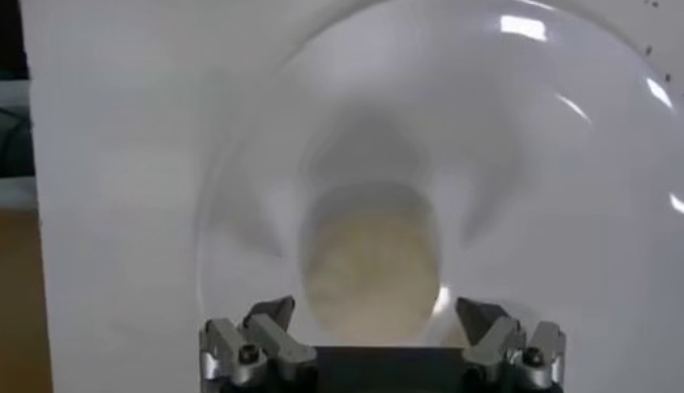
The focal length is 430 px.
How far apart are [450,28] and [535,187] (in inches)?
4.37

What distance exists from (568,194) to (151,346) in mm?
276

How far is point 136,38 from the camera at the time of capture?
26.6 cm

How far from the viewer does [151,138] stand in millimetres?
265

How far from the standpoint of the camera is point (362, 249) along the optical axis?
0.261 meters

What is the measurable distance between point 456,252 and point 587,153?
0.340 feet

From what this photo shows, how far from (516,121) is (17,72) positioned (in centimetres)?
82.1

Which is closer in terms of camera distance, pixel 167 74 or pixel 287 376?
pixel 287 376

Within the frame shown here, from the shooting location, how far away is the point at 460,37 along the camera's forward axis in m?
0.252

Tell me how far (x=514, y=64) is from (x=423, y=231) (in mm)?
115

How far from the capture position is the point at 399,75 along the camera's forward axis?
0.255m

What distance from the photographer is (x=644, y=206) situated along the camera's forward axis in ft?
0.869

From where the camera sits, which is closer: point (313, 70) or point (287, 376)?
point (287, 376)

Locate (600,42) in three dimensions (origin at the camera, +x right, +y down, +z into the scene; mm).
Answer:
(154, -92, 251)

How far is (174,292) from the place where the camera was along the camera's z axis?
0.866 ft

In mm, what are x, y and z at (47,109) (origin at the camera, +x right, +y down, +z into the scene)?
(-178, -53, 265)

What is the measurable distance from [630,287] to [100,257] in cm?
33.4

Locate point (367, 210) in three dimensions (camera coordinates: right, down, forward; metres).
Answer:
(0.016, 0.008, 0.262)

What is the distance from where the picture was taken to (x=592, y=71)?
0.255 meters

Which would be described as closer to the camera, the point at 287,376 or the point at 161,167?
the point at 287,376

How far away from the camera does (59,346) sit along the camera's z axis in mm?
262
